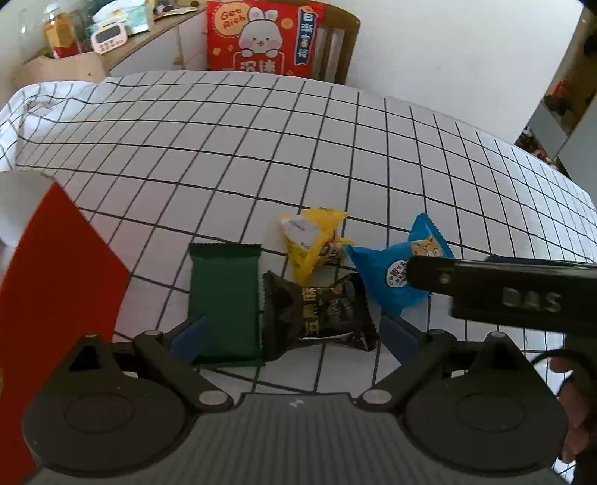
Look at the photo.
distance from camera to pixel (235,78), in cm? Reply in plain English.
In this image, the depth of pixel (235,78) is roughly 33.5 centimetres.
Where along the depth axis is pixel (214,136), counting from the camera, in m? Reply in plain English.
The camera sees pixel (214,136) at a depth of 0.268 metres.
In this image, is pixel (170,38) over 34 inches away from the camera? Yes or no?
no
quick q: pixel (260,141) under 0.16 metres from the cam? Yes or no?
no
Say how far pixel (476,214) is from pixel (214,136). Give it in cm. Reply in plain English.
Going straight from pixel (476,214) to pixel (214,136) covers 28.5 centimetres.
